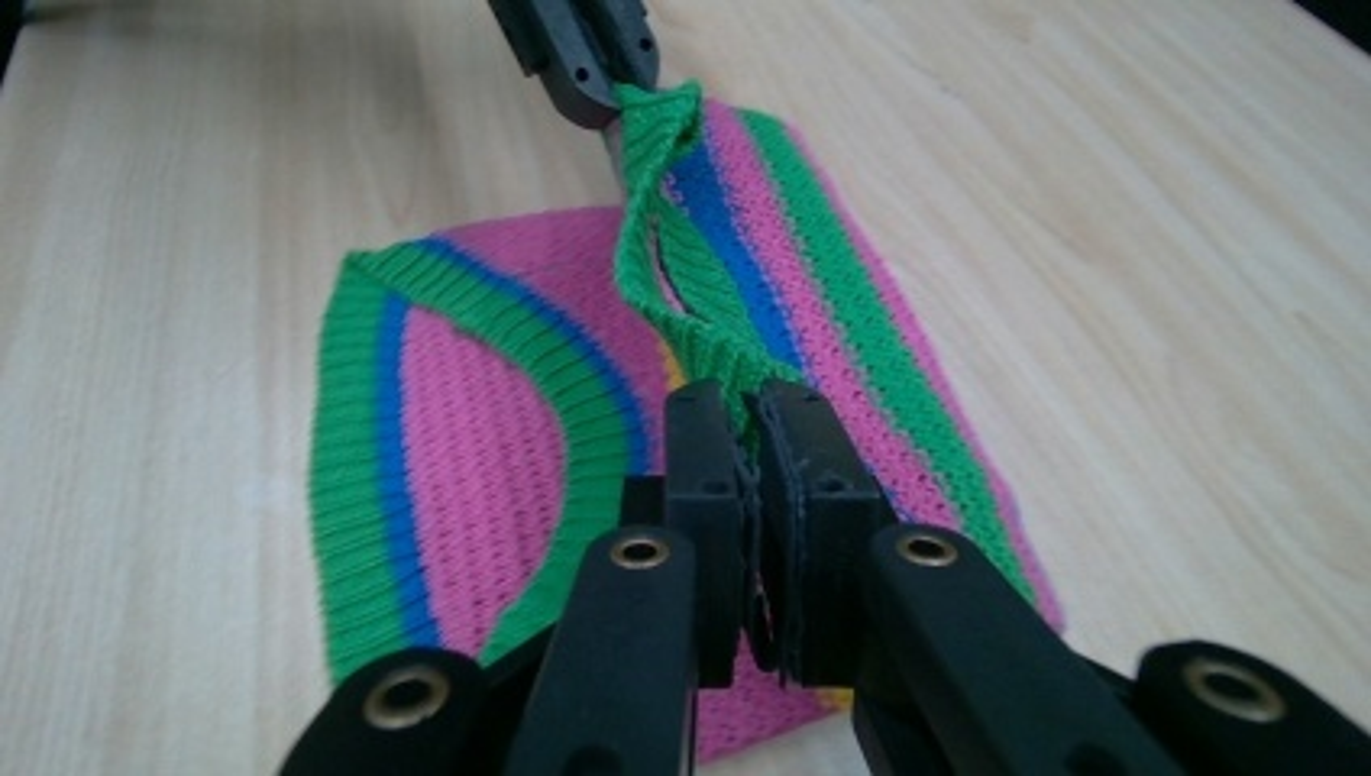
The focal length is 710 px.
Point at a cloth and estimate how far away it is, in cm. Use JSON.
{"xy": [522, 328], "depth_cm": 20.6}
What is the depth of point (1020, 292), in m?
0.240
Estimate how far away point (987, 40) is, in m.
0.332
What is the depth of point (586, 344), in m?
0.204
